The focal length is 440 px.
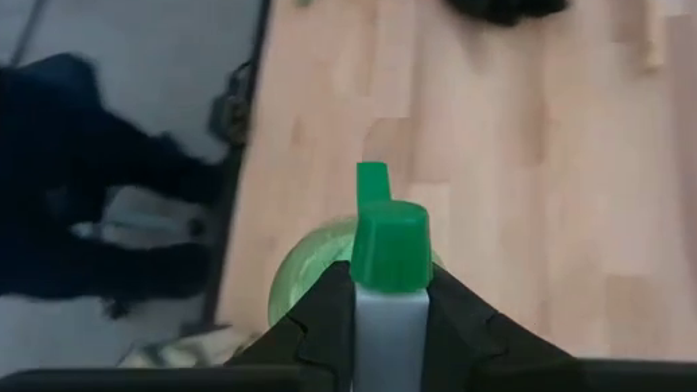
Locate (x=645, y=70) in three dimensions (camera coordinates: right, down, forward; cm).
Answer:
(29.5, -12.4, 43.9)

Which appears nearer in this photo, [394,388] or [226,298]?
[394,388]

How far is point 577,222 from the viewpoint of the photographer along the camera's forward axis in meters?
0.411

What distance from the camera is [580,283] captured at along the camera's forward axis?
0.394 metres

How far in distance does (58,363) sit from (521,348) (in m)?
1.806

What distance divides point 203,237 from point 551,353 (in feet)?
4.803

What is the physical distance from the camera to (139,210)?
153.0 centimetres

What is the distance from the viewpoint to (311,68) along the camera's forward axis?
0.549 metres

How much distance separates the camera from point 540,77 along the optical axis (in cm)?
46.5

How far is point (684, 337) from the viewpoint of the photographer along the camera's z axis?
0.362 meters

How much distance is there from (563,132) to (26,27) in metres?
2.756

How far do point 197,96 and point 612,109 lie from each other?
1.626 m

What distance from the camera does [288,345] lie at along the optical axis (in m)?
0.062

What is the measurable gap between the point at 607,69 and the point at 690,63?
0.071 m

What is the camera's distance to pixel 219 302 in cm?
48.1

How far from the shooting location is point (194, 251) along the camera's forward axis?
4.234ft

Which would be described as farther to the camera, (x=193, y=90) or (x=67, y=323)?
(x=193, y=90)

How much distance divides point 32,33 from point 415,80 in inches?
99.60

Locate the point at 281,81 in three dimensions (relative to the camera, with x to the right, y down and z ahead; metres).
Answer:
(-0.085, -0.146, 0.555)

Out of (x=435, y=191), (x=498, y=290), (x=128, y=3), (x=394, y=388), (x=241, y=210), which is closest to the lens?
(x=394, y=388)

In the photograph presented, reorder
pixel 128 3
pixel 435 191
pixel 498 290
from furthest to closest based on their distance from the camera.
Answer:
pixel 128 3, pixel 435 191, pixel 498 290

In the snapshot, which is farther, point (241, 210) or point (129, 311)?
point (129, 311)

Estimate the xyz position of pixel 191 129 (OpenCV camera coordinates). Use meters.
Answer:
(-0.624, -0.262, 1.717)
